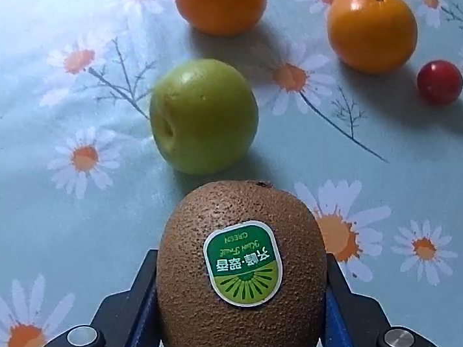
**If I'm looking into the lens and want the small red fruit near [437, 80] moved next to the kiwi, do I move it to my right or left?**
right

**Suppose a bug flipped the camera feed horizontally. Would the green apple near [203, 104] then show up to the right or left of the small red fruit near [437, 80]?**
right

